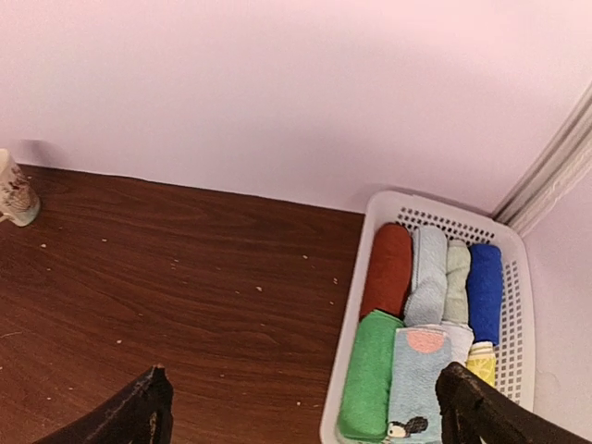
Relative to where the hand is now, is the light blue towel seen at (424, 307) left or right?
Relative to the end effector, the light blue towel seen at (424, 307) falls on the right.

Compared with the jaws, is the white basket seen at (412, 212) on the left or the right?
Measured against the claw, the white basket lies right.

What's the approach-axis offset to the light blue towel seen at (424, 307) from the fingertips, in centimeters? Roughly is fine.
Depth-wise, along the approach, the light blue towel seen at (424, 307) lies in front of the fingers by 23 centimeters.

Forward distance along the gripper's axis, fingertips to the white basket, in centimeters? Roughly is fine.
In the gripper's forward direction, the gap from the tips to the white basket measures 34 centimeters.

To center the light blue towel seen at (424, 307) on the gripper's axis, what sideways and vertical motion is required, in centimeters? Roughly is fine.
Aligning the claw with the light blue towel seen at (424, 307) in the gripper frame takes 16 centimeters to the right and 16 centimeters down.

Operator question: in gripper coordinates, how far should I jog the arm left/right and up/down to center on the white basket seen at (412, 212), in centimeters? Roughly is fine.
To line the gripper up with the white basket seen at (412, 212) in its own frame, it should move 16 centimeters to the right and 8 centimeters down.

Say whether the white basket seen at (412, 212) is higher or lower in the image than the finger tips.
In the image, the white basket seen at (412, 212) appears higher than the finger tips.

